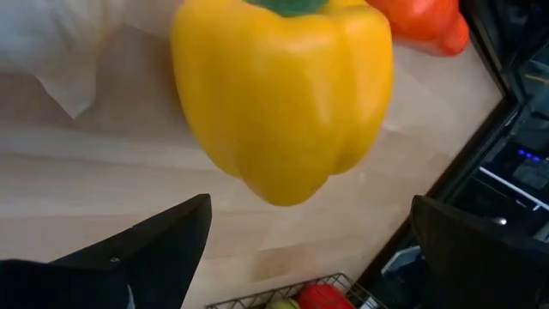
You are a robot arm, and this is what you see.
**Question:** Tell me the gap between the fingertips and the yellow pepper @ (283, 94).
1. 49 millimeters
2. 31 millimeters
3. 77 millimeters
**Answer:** 1. 49 millimeters

